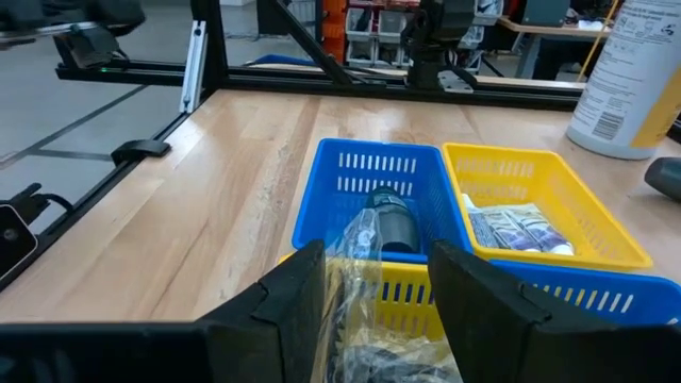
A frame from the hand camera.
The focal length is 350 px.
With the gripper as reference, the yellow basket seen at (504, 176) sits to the right.
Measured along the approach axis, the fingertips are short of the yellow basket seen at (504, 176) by twenty-three centimetres.
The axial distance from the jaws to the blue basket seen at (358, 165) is twenty-three centimetres.
